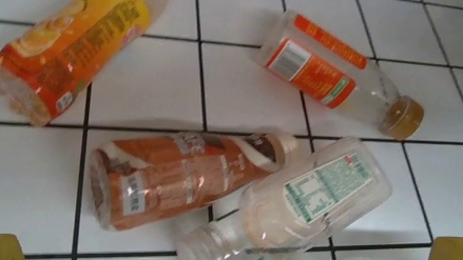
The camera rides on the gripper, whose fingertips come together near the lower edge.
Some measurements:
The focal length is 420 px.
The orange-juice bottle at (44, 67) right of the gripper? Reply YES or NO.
NO
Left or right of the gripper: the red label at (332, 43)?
right
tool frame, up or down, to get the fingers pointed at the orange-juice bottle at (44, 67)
down
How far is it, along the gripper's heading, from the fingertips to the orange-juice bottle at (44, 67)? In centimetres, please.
20.1
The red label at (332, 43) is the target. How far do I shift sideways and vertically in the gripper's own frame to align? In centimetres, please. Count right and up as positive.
[9.7, -4.3]
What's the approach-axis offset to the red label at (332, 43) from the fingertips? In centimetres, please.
28.6
